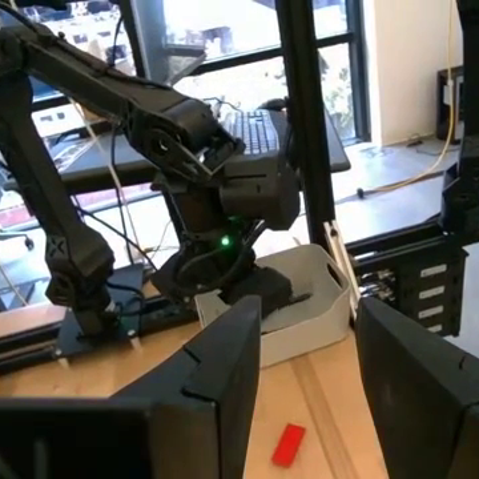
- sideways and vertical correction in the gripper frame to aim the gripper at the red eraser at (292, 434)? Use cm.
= right: 1.1; down: 29.9
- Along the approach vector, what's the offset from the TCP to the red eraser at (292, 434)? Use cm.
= 27.1
